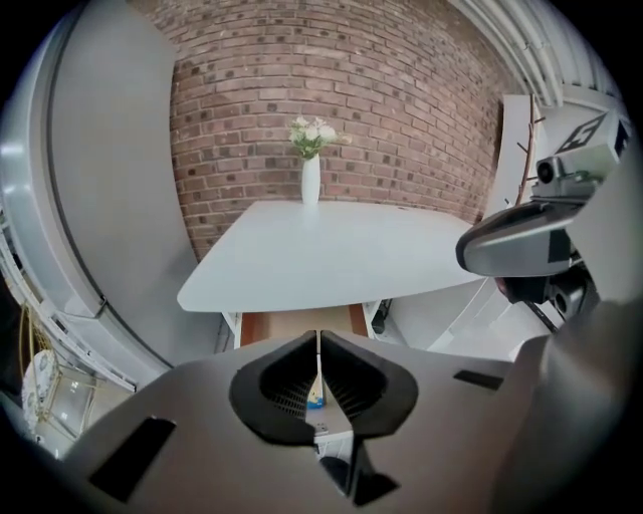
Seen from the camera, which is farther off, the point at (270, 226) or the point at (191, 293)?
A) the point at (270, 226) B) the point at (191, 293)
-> A)
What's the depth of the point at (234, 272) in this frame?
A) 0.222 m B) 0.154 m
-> A)
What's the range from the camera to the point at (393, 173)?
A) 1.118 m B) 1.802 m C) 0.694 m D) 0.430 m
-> C)
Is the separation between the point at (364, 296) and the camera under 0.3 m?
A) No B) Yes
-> B)
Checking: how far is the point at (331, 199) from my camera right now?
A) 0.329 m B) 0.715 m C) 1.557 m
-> B)
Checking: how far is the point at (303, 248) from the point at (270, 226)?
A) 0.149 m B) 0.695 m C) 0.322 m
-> A)
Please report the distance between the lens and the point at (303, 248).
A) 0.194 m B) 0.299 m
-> B)
